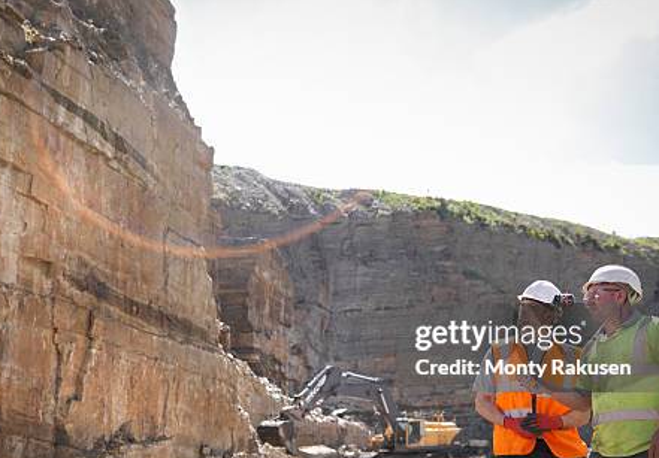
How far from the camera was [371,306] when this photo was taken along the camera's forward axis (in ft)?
161

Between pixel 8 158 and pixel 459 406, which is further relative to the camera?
pixel 459 406

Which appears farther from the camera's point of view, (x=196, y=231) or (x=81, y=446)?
(x=196, y=231)

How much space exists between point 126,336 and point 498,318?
39.0 meters

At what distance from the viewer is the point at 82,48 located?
1107 cm

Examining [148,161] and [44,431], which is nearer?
[44,431]

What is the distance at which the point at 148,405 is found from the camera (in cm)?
1183

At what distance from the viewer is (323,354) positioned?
156 ft

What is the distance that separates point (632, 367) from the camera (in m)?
4.08

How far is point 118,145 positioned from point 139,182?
850 mm

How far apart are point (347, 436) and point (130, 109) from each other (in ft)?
73.0

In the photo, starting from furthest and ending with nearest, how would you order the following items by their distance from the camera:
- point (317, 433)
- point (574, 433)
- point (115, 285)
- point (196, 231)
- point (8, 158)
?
point (317, 433) > point (196, 231) > point (115, 285) > point (8, 158) > point (574, 433)

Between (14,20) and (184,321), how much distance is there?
18.9ft

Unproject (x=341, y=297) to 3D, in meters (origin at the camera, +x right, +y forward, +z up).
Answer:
(0.74, 50.08, -4.29)

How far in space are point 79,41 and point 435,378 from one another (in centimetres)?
3742

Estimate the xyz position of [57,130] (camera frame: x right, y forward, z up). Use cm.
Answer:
(-343, 1010, 124)

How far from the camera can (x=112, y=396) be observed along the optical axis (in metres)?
10.8

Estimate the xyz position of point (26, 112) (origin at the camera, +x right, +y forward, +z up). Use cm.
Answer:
(-358, 946, 138)

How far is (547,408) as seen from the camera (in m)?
4.74

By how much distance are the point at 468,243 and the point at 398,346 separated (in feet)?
27.7

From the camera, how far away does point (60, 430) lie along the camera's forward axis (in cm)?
956

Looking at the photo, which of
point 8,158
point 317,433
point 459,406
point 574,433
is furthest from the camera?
point 459,406

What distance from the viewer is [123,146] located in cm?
1185
